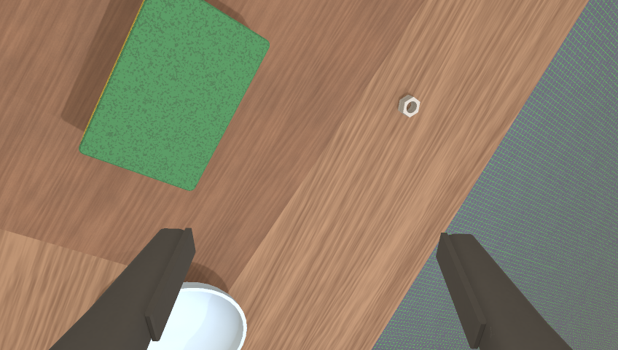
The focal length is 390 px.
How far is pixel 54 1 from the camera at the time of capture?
22.9 centimetres

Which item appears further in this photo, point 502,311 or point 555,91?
point 555,91

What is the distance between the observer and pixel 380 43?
0.317 metres

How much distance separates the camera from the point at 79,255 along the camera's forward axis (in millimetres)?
298

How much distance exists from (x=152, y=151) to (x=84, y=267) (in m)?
0.126

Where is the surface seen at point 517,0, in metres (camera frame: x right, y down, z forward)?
(0.187, -0.156, 0.351)

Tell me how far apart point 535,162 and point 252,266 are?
1.376 metres

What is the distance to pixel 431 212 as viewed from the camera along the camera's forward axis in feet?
1.383

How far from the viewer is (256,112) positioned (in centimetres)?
30.2

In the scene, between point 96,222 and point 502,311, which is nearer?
point 502,311

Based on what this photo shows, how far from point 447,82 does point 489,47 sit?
5.0 cm

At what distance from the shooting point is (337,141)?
0.341 meters

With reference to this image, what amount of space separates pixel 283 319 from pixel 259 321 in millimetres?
25

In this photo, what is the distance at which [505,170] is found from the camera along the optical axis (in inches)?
54.14

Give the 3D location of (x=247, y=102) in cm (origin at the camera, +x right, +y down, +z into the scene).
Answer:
(-4.7, -5.5, 29.6)

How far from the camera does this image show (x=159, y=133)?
0.245 meters

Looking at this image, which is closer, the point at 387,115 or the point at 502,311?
the point at 502,311
